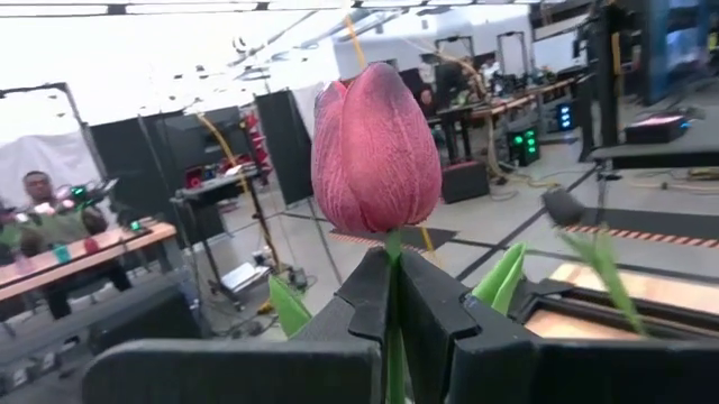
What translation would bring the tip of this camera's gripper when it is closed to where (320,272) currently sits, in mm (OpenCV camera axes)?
(-387, 580, 3175)

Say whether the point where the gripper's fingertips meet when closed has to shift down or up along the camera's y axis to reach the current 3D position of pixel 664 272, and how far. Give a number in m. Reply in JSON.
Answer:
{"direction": "down", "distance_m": 0.362}

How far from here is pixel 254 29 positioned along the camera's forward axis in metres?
4.598

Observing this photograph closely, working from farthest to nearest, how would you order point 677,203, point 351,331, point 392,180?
point 677,203, point 392,180, point 351,331

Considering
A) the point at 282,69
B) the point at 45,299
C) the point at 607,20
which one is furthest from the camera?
the point at 282,69

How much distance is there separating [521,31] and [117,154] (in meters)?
5.302

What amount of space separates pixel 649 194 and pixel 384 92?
3.862 metres

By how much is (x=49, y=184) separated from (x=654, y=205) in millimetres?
5176

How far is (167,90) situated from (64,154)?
126.0 cm

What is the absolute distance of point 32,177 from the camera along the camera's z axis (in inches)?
120.66

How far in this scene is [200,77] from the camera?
431.8 centimetres

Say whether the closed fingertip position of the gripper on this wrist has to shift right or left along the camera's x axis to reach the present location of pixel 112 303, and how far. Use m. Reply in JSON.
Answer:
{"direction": "left", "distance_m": 1.595}

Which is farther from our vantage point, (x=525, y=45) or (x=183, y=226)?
(x=525, y=45)

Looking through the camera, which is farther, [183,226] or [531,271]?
[183,226]

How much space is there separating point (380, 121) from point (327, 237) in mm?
4087

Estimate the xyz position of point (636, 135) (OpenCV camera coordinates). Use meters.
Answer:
(0.799, -0.206, 1.051)

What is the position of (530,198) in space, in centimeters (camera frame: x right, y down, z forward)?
(175.6, -8.0, 378.9)

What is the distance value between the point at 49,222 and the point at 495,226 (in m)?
3.621

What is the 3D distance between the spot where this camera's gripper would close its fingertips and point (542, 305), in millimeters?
670

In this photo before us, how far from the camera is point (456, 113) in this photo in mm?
4437

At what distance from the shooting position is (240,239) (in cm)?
402.5

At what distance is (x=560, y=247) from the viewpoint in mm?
2673

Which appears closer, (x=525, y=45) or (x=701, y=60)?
(x=701, y=60)

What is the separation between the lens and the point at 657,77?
3.119 feet

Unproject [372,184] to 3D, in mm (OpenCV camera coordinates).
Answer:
(3, -6, 97)

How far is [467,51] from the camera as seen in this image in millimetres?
5065

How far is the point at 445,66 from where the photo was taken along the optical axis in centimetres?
438.0
